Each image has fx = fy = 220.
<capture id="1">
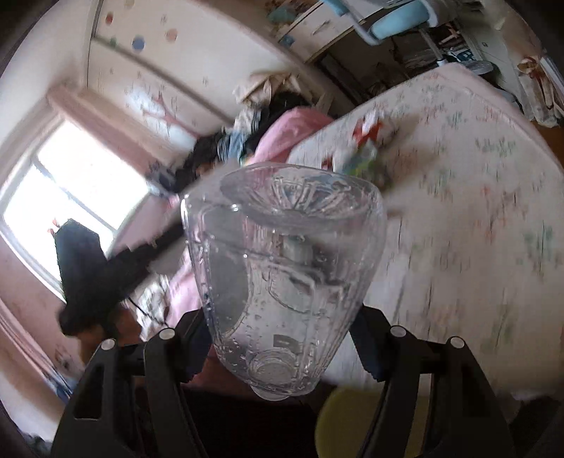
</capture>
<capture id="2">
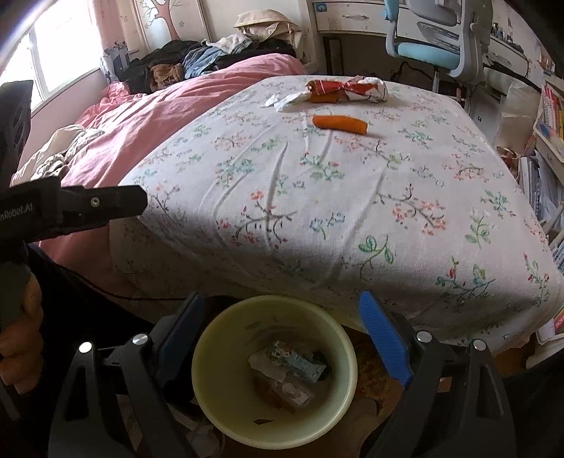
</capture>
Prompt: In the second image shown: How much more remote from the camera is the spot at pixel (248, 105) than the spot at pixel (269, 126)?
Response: Approx. 3.2 in

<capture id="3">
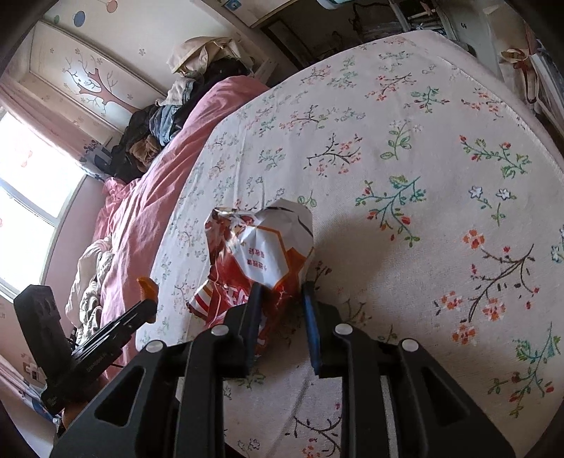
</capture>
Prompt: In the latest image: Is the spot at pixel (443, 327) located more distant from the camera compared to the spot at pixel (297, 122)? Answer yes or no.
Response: No

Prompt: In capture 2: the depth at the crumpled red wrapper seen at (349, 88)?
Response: Approx. 10.5 in

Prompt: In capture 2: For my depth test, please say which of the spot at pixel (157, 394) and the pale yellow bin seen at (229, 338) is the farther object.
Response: The pale yellow bin seen at (229, 338)

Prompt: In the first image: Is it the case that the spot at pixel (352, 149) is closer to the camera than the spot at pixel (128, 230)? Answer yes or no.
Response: Yes

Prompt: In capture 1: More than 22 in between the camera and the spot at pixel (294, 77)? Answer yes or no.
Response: Yes

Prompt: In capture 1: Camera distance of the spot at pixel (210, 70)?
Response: Approx. 38.7 in

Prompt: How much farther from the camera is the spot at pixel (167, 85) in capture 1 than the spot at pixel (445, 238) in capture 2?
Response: 38.1 in

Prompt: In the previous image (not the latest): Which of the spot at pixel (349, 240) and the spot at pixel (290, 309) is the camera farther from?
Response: The spot at pixel (290, 309)

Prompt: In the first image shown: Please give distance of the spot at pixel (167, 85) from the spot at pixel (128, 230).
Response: Approx. 43.0 in

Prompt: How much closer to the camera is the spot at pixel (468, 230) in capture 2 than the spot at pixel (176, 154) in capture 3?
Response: 13.5 in

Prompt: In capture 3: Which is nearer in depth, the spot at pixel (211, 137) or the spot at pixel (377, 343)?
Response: The spot at pixel (377, 343)

